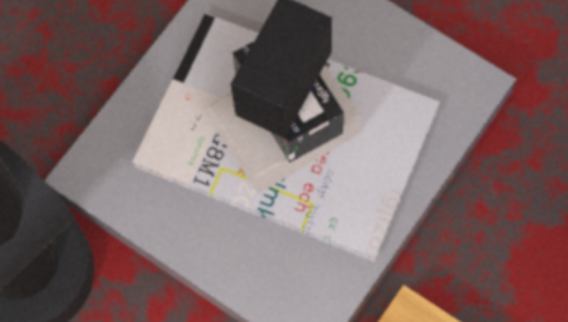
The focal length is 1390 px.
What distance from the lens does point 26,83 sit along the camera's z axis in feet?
3.340

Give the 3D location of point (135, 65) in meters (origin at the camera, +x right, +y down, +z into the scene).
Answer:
(-0.105, -0.068, 0.993)

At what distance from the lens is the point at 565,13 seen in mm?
1026

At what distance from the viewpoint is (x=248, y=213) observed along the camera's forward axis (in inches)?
37.52

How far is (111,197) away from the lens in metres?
0.959

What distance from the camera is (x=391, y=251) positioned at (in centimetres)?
94.1

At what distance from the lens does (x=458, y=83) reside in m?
0.982

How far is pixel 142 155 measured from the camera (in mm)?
959

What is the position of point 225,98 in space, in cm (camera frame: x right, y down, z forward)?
(-3.9, -4.2, 93.2)

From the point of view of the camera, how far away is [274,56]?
2.754ft

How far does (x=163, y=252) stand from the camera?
94.5 cm
